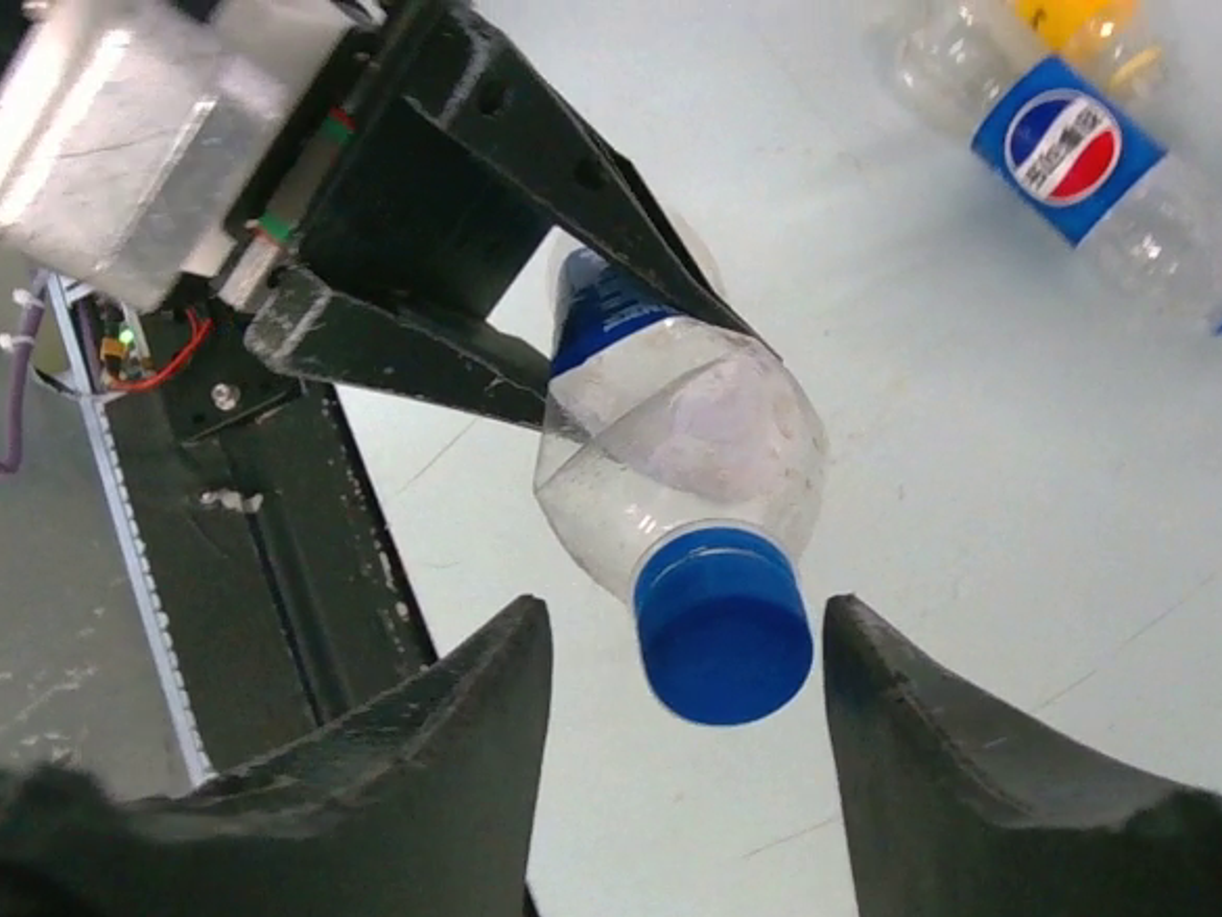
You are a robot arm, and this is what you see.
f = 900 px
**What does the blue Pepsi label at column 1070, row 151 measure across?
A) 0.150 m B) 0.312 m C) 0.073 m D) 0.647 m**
C

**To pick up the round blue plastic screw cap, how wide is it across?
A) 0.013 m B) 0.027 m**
B

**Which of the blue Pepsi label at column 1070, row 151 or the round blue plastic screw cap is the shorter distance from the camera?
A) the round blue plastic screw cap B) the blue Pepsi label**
A

